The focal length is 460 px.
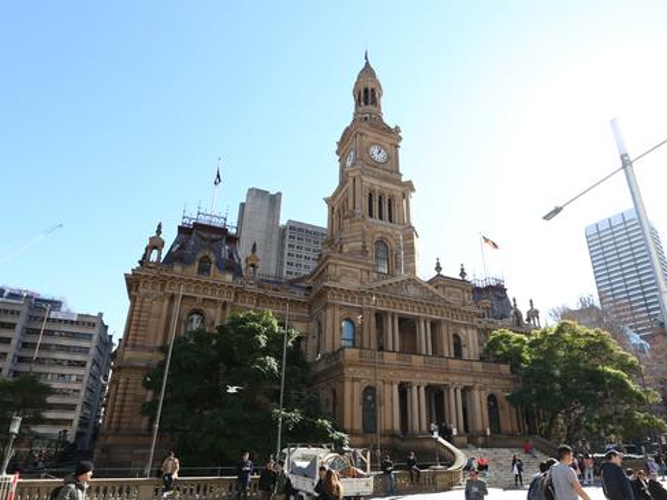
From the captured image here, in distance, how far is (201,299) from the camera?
129 ft

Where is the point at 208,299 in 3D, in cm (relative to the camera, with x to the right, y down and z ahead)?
(-1038, 418, 3957)

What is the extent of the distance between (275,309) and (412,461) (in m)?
22.2

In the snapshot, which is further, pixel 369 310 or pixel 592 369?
pixel 369 310

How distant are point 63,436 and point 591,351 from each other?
63.4m

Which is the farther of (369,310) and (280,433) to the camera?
(369,310)

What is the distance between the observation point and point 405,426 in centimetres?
3711

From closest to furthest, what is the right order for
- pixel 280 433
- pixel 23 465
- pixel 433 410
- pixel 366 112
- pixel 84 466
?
pixel 84 466 → pixel 280 433 → pixel 433 410 → pixel 23 465 → pixel 366 112

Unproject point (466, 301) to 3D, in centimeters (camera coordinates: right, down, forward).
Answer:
(1333, 512, 4528)

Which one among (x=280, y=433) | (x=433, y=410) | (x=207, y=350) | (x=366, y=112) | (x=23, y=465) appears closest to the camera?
(x=280, y=433)

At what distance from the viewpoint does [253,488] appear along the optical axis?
784 inches

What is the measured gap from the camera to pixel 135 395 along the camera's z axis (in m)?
35.1

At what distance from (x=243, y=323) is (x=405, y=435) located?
14346 millimetres

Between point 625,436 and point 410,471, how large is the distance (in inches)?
849

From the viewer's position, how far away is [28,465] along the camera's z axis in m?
45.3

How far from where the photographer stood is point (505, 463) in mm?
28964

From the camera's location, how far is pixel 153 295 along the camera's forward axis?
38.1 metres

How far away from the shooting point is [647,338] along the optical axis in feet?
219

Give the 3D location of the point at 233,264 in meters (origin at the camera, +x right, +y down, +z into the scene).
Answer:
(-9.11, 1.32, 43.12)

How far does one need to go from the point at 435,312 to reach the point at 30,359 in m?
63.7

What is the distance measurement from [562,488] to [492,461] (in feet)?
81.5

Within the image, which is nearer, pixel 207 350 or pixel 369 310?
pixel 207 350

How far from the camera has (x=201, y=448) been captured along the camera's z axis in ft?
79.6
